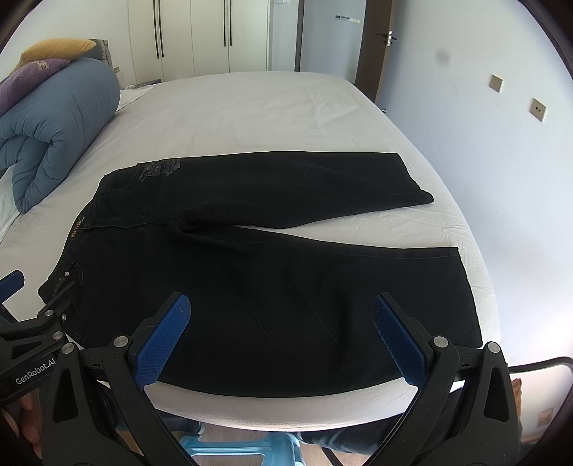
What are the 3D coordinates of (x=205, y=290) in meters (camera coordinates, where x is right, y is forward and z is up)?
(-0.152, 0.401, -0.110)

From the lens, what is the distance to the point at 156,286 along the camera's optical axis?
0.393m

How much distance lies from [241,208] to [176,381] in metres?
0.400

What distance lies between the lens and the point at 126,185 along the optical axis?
573 millimetres

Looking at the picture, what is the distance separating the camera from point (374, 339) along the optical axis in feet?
1.160

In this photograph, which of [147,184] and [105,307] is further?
[147,184]

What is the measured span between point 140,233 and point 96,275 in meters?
0.162

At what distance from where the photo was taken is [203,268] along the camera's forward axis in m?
0.429

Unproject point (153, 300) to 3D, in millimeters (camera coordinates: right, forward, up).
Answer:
(-260, 374, -133)

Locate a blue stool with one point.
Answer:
(243, 448)

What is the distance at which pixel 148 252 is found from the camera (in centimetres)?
44.3

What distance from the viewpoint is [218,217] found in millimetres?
497

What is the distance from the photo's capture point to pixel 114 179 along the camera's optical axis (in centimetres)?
58.5

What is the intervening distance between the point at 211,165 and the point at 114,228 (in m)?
0.340

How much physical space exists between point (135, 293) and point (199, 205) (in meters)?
0.257

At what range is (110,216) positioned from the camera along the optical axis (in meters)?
0.497

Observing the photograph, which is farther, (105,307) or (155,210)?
(155,210)
